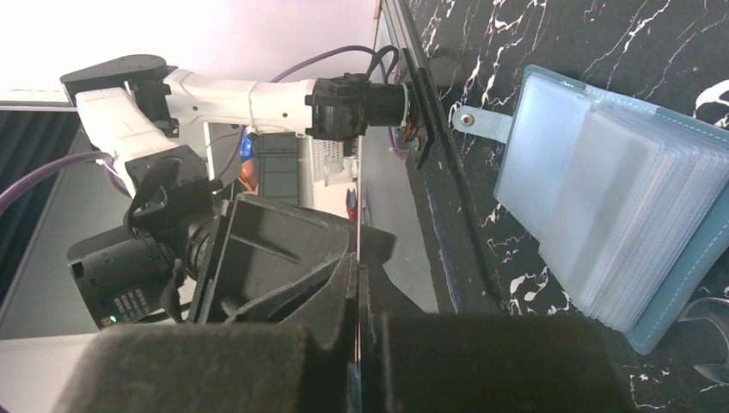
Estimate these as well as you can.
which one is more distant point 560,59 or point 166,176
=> Point 166,176
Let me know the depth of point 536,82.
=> About 0.238 meters
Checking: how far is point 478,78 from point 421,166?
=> About 0.188 meters
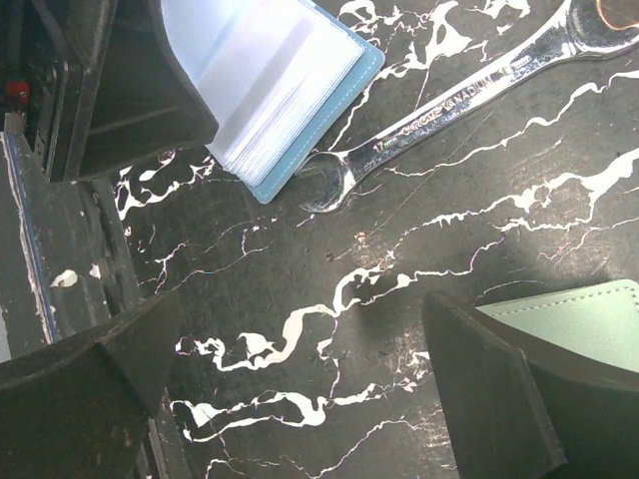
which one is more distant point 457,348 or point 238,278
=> Point 238,278
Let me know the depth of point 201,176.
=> About 0.278 meters
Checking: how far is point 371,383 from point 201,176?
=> About 0.165 meters
